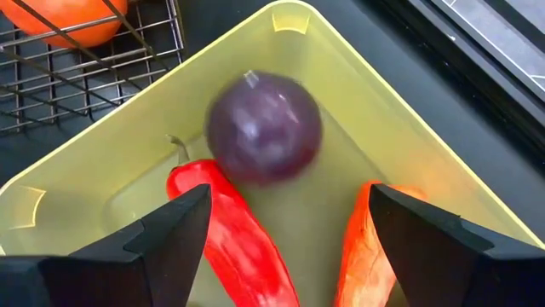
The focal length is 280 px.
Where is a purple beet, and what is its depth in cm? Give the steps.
Pixel: (264, 124)
Endpoints: (221, 167), (307, 91)
Size in the image = √((307 − 221)² + (167 − 91)²) = 115 px
Physical size ≈ 6.3 cm
Depth = focal length × physical size ÷ size in the image = 280 × 6.3 ÷ 115 = 15.3 cm
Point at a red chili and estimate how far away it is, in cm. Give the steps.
Pixel: (241, 251)
Endpoints: (205, 255), (258, 223)
Size in the image = √((258 − 205)² + (255 − 223)²) = 62 px
Physical size ≈ 3.5 cm
Depth = focal length × physical size ÷ size in the image = 280 × 3.5 ÷ 62 = 15.8 cm
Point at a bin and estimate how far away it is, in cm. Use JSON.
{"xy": [91, 187], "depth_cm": 16.6}
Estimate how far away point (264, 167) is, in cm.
14.7
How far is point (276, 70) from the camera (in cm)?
18.5
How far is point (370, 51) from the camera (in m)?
0.214
